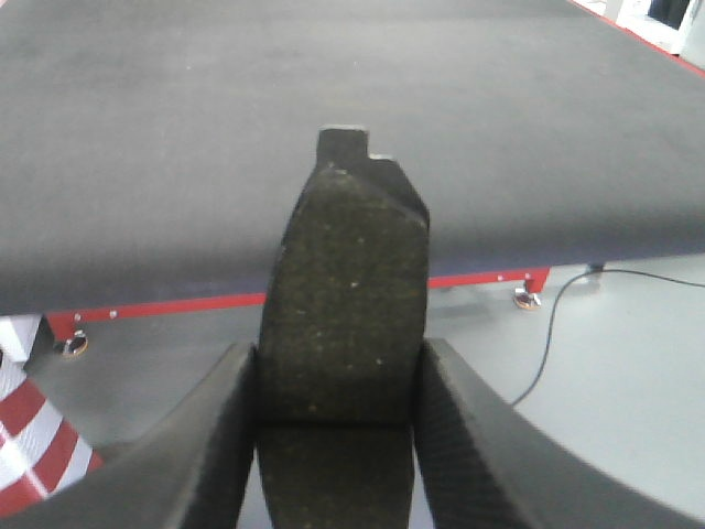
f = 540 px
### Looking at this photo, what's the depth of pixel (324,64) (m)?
0.90 m.

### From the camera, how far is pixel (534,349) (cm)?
160 cm.

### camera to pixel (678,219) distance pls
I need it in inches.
25 in.

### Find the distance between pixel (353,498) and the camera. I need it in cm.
12 cm.

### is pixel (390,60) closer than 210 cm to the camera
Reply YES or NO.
YES.

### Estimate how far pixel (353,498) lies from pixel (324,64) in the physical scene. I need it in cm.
86 cm.

